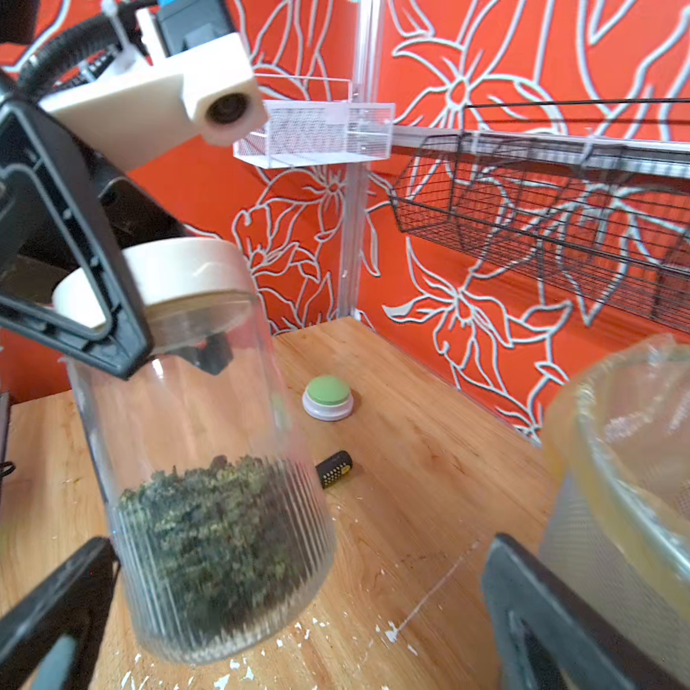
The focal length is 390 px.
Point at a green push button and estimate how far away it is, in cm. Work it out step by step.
Pixel: (327, 398)
Edges: (322, 376), (332, 422)
Apparent size = √((332 - 322)² + (422 - 376)²) = 47 px
True size ≈ 8.2 cm
Distance = focal length · true size / apparent size = 390 · 8.2 / 47 = 68.0 cm
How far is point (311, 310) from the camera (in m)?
0.974
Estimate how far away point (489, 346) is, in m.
0.676
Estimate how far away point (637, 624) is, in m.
0.211
